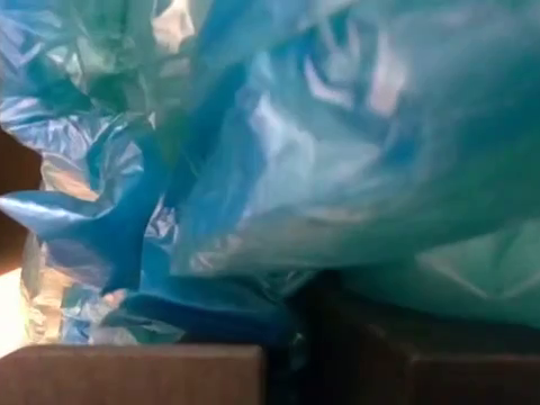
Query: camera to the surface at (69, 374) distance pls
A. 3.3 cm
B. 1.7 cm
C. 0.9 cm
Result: A.
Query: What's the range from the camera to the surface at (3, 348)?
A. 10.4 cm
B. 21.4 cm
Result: B.
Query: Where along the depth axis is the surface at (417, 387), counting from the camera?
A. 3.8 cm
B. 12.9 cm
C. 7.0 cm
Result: A.
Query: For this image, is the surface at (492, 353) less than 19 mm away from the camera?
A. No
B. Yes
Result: A.
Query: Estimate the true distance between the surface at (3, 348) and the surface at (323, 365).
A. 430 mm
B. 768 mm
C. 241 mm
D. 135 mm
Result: C.
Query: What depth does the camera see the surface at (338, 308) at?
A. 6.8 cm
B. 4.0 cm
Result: A.
